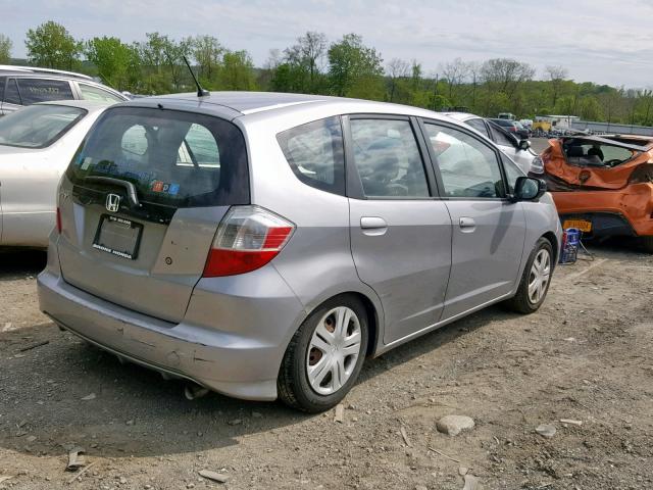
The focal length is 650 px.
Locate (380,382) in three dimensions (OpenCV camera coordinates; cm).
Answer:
(33, 86, 403)

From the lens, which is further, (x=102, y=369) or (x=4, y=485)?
(x=102, y=369)

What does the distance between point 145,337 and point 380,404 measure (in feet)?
4.62

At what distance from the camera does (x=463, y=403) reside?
3.78 metres

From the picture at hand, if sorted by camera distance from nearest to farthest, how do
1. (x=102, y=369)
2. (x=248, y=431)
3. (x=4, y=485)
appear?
(x=4, y=485) < (x=248, y=431) < (x=102, y=369)

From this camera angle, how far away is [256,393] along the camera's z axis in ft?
10.4

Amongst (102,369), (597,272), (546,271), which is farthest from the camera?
(597,272)

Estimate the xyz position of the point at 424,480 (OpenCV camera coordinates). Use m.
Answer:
(0.46, 1.09, 2.99)

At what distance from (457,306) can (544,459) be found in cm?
140

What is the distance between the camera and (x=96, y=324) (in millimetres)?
3357

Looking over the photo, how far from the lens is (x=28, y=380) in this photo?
12.4ft

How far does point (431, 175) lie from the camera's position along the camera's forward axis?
13.5 feet

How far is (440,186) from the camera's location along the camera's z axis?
164 inches

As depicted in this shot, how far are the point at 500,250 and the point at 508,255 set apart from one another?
0.17 m

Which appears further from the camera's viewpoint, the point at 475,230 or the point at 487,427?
the point at 475,230

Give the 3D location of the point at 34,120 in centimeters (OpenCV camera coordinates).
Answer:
(-273, -116, 604)

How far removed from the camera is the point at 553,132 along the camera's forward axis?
7194 cm

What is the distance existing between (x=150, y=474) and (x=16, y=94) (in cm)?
764

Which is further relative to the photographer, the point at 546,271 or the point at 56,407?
the point at 546,271

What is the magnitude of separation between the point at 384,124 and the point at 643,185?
5.33m

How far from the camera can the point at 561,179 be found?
27.8ft

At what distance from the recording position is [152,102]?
11.6 feet

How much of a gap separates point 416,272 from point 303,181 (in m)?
1.03
